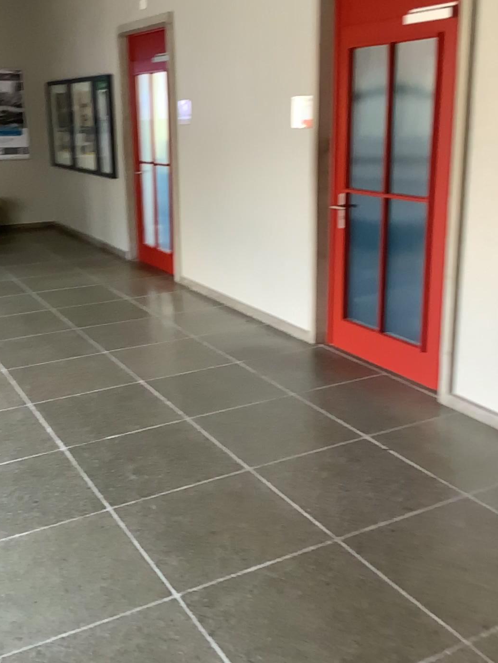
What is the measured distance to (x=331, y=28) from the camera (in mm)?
4600

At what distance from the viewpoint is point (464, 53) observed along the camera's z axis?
3780 millimetres

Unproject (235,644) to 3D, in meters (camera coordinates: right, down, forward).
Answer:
(-0.04, 0.98, 2.44)

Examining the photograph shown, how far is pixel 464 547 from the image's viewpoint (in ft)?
9.62

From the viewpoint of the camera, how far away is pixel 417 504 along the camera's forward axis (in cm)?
323

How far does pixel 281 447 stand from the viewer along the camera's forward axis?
3.79 m

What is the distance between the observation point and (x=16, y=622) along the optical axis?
2.53 m

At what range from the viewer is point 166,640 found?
2454 mm

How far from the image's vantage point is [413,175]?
4491mm

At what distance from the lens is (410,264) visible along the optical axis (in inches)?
181

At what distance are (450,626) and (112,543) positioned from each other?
4.13ft

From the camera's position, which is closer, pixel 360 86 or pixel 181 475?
pixel 181 475

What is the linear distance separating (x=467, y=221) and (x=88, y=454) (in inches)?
89.5

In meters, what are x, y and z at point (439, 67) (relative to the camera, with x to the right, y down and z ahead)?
(1.03, -1.43, 4.06)

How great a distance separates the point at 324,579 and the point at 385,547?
31 centimetres

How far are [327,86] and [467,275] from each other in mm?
1561

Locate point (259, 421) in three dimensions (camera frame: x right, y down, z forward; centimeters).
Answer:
(6, 48, 409)

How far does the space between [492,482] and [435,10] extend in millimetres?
2497

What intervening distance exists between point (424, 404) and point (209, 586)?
198 centimetres
